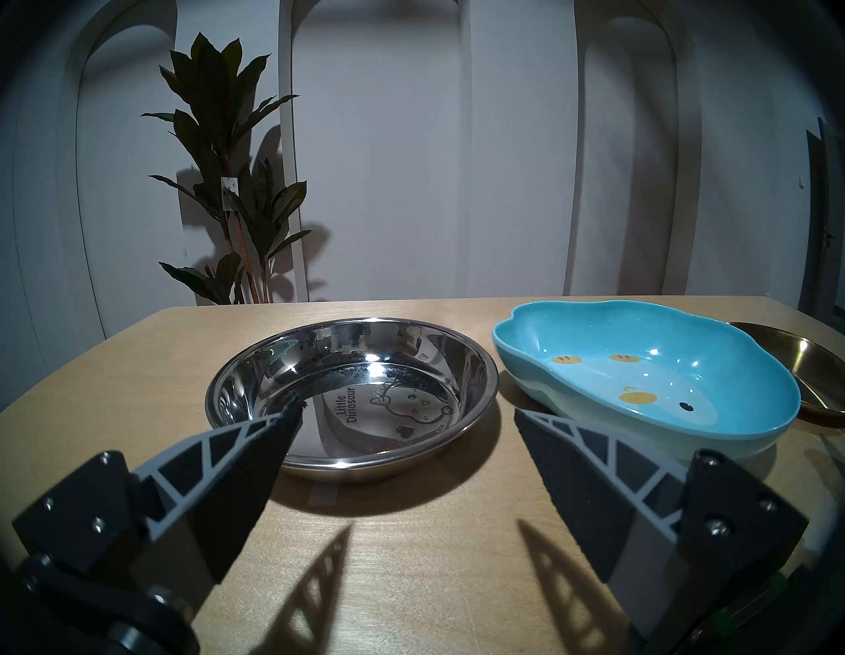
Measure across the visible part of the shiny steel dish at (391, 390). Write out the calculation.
Actual size ≈ 17.1 cm
Edge pixels: (207, 416), (497, 384)
Size in pixels = √((497 - 207)² + (416 - 384)²) = 292 px
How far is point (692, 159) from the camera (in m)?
1.442
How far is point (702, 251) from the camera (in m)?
1.551
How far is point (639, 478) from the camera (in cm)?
6.8
